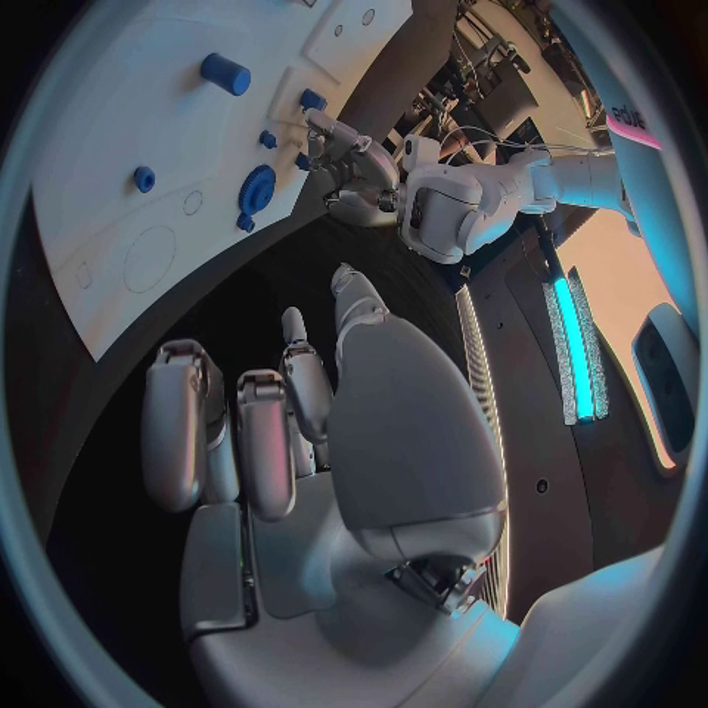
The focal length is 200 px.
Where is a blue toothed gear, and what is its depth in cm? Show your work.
Location: (257, 191)
Edges: (244, 215), (269, 166)
Size in the image = √((269 - 244)² + (215 - 166)²) = 55 px
Actual size ≈ 6.1 cm
Distance from the camera = focal length × actual size / size in the image = 200 × 6.1 / 55 = 22.2 cm
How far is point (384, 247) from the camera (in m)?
1.755
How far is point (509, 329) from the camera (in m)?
1.536
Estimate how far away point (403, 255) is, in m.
1.969
